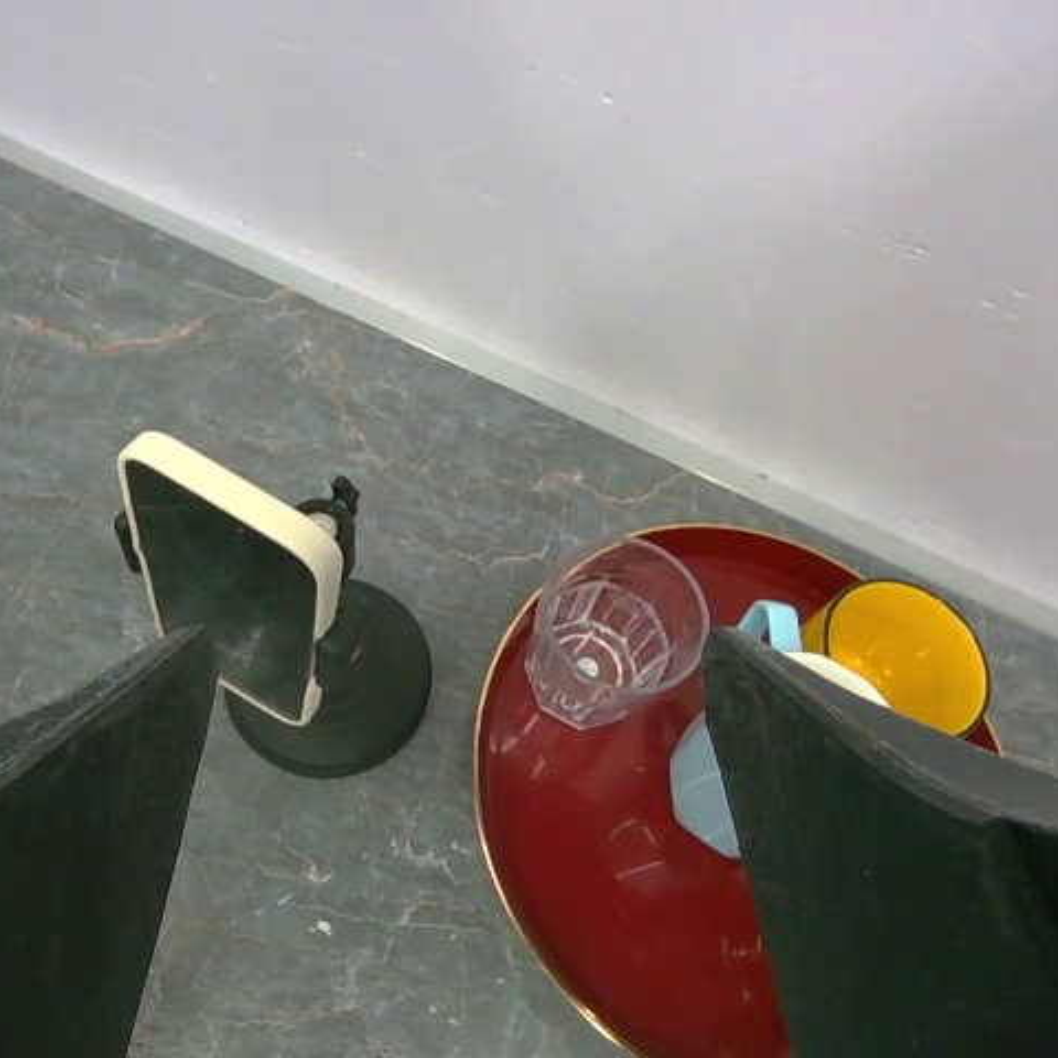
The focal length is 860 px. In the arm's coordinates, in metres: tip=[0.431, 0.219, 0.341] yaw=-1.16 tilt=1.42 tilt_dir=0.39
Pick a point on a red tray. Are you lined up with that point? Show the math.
Red tray: pixel (631, 913)
Going straight down, the gripper lands at: (373, 916)
Offset right in the picture ~ 0.129 m
Offset up in the picture ~ 0.001 m
Picture right, in the arm's axes = (cos(yaw), sin(yaw)) = (cos(-1.16), sin(-1.16)) = (0.399, -0.917)
Picture up, in the arm's axes = (-sin(yaw), cos(yaw)) = (0.917, 0.399)
Move = offset right * picture right + offset up * picture up = 0.129 * (0.399, -0.917) + 0.001 * (0.917, 0.399) = (0.052, -0.118) m
Goal = tip + move = (0.431, 0.219) + (0.052, -0.118) = (0.483, 0.101) m
Distance to move = sqrt(0.052**2 + (-0.118)**2) = 0.129 m
Lined up (within 0.02 m)? 0.129 >= 0.02, so no
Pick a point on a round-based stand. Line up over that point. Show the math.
Round-based stand: pixel (375, 677)
Going straight down, the gripper lands at: (373, 916)
Offset right in the picture ~ -0.006 m
Offset up in the picture ~ 0.115 m
Picture right, in the arm's axes = (cos(yaw), sin(yaw)) = (cos(-1.16), sin(-1.16)) = (0.399, -0.917)
Picture up, in the arm's axes = (-sin(yaw), cos(yaw)) = (0.917, 0.399)
Move = offset right * picture right + offset up * picture up = -0.006 * (0.399, -0.917) + 0.115 * (0.917, 0.399) = (0.103, 0.051) m
Goal = tip + move = (0.431, 0.219) + (0.103, 0.051) = (0.534, 0.270) m
Distance to move = sqrt(0.103**2 + 0.051**2) = 0.115 m
Lined up to begin with (within 0.02 m)? 0.115 >= 0.02, so no
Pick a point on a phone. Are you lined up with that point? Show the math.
Phone: pixel (234, 560)
Going straight down, the gripper lands at: (373, 916)
Offset right in the picture ~ -0.056 m
Offset up in the picture ~ 0.074 m
Picture right, in the arm's axes = (cos(yaw), sin(yaw)) = (cos(-1.16), sin(-1.16)) = (0.399, -0.917)
Picture up, in the arm's axes = (-sin(yaw), cos(yaw)) = (0.917, 0.399)
Move = offset right * picture right + offset up * picture up = -0.056 * (0.399, -0.917) + 0.074 * (0.917, 0.399) = (0.046, 0.081) m
Goal = tip + move = (0.431, 0.219) + (0.046, 0.081) = (0.477, 0.300) m
Distance to move = sqrt(0.046**2 + 0.081**2) = 0.093 m
Lined up (within 0.02 m)? 0.093 >= 0.02, so no
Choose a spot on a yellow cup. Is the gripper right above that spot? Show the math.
Yellow cup: pixel (884, 629)
Going straight down, the gripper lands at: (373, 916)
Offset right in the picture ~ 0.265 m
Offset up in the picture ~ 0.135 m
Picture right, in the arm's axes = (cos(yaw), sin(yaw)) = (cos(-1.16), sin(-1.16)) = (0.399, -0.917)
Picture up, in the arm's axes = (-sin(yaw), cos(yaw)) = (0.917, 0.399)
Move = offset right * picture right + offset up * picture up = 0.265 * (0.399, -0.917) + 0.135 * (0.917, 0.399) = (0.230, -0.189) m
Goal = tip + move = (0.431, 0.219) + (0.230, -0.189) = (0.661, 0.030) m
Distance to move = sqrt(0.230**2 + (-0.189)**2) = 0.298 m
Lined up (within 0.02 m)? 0.298 >= 0.02, so no
